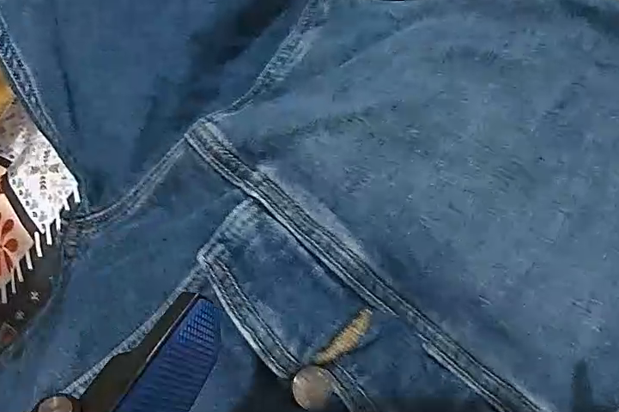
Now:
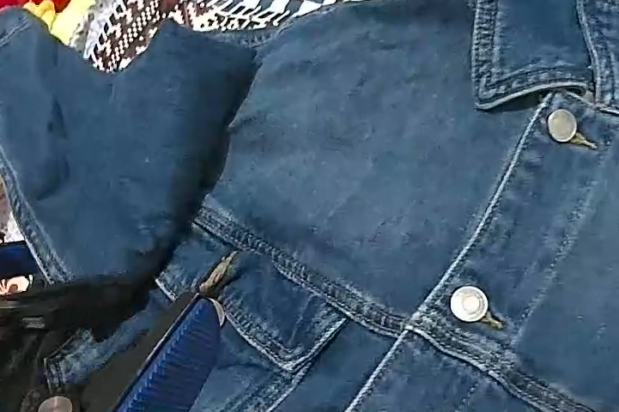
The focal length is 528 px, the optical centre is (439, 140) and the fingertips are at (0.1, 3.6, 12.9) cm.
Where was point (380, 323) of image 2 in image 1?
out of view
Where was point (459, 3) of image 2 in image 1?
out of view
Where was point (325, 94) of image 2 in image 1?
[511, 105]
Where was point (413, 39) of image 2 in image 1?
out of view
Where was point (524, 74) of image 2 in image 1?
out of view
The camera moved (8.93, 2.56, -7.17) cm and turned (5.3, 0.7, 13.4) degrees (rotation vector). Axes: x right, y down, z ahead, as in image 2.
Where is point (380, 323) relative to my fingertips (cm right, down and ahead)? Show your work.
Match in image 1: out of view, so can't triangulate
Depth: about 22.3 cm
Right of the camera: about -2.6 cm
Down from the camera: about 8.1 cm
Offset = (right, down, depth) - fingertips = (-2.6, 8.1, 22.3) - (0.1, 3.6, 12.9) = (-2.7, 4.5, 9.4) cm
Is that point where the fingertips would close? no
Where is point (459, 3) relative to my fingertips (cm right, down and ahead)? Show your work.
Match in image 1: out of view, so can't triangulate
Depth: about 27.9 cm
Right of the camera: about 1.1 cm
Down from the camera: about -7.4 cm
Offset = (right, down, depth) - fingertips = (1.1, -7.4, 27.9) - (0.1, 3.6, 12.9) = (1.0, -11.0, 15.0) cm
Is that point where the fingertips would close? no
